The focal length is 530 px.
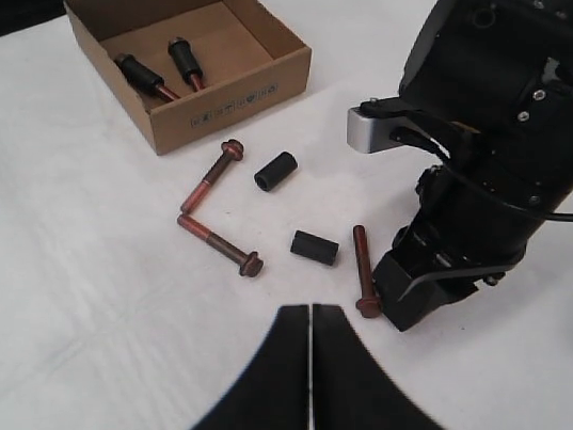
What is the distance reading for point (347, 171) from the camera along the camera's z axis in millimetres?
454

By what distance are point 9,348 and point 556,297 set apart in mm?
394

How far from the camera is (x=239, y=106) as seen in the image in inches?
17.71

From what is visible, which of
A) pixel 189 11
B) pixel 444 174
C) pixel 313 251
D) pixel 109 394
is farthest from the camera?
pixel 189 11

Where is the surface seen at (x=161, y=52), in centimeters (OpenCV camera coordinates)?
(-11.7, -15.2, 49.8)

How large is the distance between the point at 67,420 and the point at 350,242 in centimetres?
22.8

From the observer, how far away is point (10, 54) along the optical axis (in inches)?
18.87

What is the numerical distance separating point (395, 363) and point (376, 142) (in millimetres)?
166

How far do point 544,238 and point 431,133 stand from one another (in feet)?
0.700

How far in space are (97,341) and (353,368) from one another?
0.309 m

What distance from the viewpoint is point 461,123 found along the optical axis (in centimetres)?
25.1

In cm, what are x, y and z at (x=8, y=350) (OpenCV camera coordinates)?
(-17.9, 8.7, 35.0)

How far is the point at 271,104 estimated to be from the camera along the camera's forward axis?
475 millimetres

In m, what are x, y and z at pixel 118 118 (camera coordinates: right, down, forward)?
(-0.143, -0.082, 0.456)

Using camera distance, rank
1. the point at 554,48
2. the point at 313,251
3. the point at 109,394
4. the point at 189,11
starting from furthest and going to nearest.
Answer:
the point at 189,11 → the point at 313,251 → the point at 109,394 → the point at 554,48

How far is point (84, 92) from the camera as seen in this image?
46.7cm

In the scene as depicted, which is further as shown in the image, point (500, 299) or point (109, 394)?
point (500, 299)

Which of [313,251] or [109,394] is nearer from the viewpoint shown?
[109,394]

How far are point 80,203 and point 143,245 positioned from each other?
0.061 metres

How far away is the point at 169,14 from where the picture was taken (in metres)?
0.518

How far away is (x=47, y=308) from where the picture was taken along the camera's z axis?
0.367 m

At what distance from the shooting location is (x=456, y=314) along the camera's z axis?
1.293ft

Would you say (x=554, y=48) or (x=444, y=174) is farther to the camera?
(x=444, y=174)
